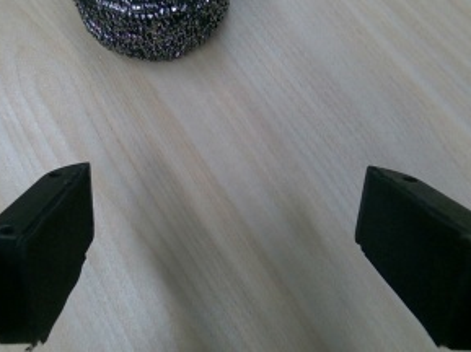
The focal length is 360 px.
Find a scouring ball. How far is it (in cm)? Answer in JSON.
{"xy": [150, 0], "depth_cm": 10.5}
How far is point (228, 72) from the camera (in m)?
0.136
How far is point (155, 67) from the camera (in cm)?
13.9
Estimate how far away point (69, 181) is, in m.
0.083
